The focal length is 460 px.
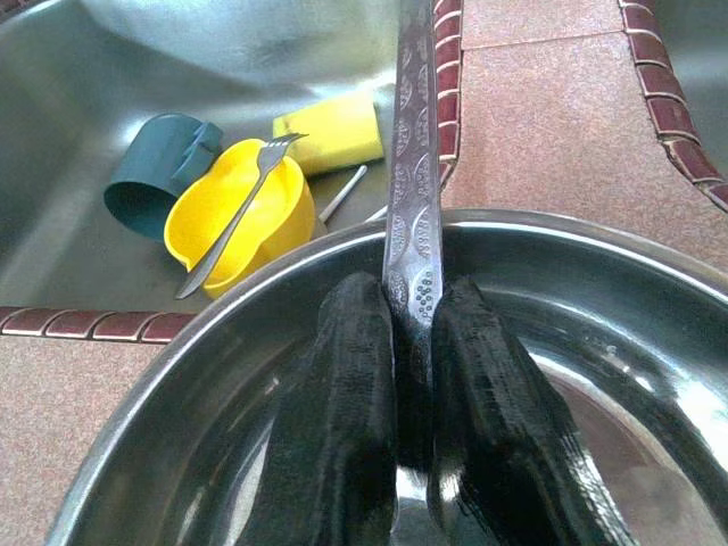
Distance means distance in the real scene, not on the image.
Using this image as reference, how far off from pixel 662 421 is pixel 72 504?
13.9cm

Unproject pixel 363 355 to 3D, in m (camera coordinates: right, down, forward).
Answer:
(0.000, 0.013, 0.067)

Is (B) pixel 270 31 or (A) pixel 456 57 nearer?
(A) pixel 456 57

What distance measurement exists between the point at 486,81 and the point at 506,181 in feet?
0.185

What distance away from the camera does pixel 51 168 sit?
43.5 cm

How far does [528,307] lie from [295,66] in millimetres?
366

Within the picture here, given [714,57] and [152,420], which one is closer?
[152,420]

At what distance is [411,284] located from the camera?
94mm

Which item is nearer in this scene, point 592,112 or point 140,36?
point 592,112

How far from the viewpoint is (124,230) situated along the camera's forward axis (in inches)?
16.42

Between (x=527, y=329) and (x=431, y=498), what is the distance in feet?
0.206

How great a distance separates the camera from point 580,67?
0.578 feet

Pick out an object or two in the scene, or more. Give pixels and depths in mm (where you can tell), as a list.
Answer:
- yellow bowl (248, 217)
- yellow sponge (331, 127): 399 mm
- teal cup (152, 172): 350 mm
- metal utensil (413, 172): 108 mm

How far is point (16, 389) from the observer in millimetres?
151

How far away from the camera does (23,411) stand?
5.75 inches

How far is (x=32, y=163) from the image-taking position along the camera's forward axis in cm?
42.0

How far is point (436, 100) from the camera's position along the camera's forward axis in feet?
0.380

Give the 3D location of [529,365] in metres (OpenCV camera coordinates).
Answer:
(0.025, 0.015, 0.067)
